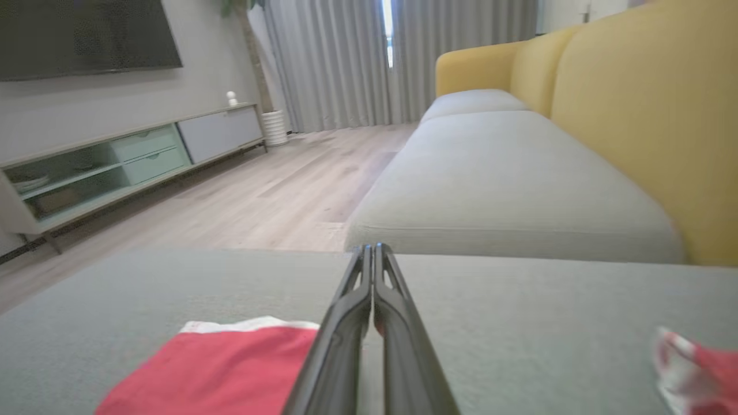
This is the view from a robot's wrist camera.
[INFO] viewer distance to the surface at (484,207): 49.2 cm
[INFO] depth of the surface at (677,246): 40.5 cm
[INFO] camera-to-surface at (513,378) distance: 19.4 cm
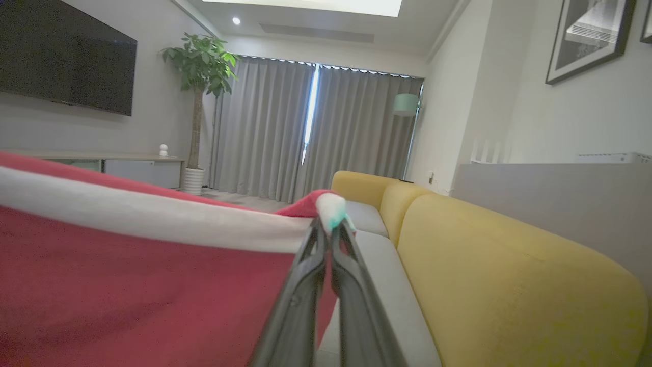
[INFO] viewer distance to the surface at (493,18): 153.0 cm
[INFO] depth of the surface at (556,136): 117.9 cm
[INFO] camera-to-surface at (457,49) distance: 213.5 cm
